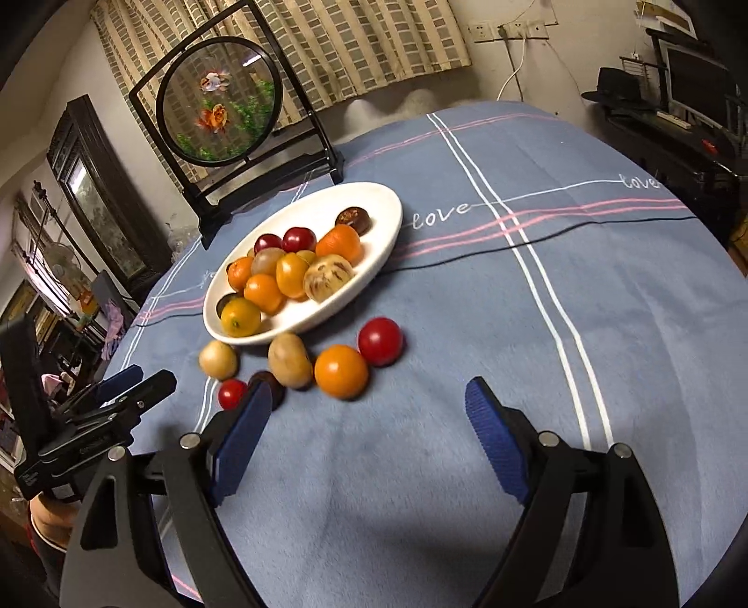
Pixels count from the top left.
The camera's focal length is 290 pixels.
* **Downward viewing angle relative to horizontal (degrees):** 43
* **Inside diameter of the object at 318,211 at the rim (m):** 0.25
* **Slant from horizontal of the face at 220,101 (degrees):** 90
